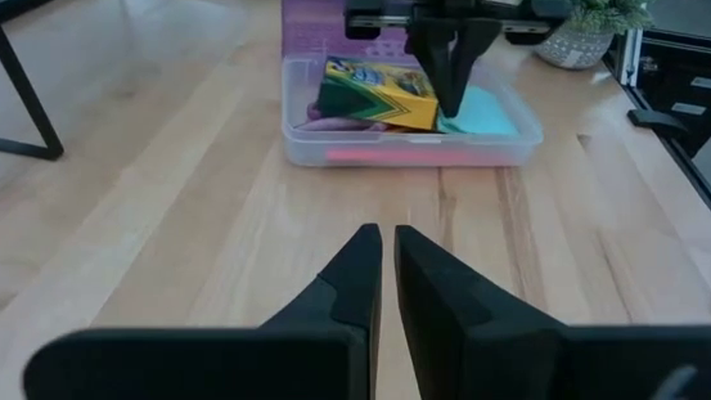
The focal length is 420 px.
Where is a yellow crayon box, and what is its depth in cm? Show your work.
Pixel: (379, 93)
Edge pixels: (321, 85), (436, 102)
Span in the image = √((436 - 321)² + (102 - 85)²) = 116 px
Physical span ≈ 9.6 cm
Distance = focal length × physical span / span in the image = 420 × 9.6 / 116 = 34.8 cm
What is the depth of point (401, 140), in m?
0.31
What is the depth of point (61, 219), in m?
0.26
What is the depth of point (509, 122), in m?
0.38
